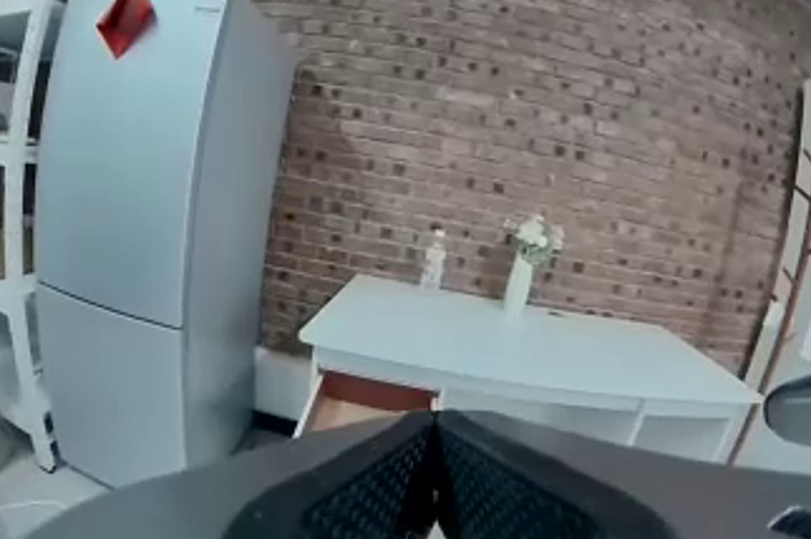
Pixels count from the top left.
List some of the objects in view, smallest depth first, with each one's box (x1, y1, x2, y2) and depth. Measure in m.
white flower vase: [504, 254, 534, 315], 1.212 m
clear plastic bottle: [421, 227, 448, 290], 1.233 m

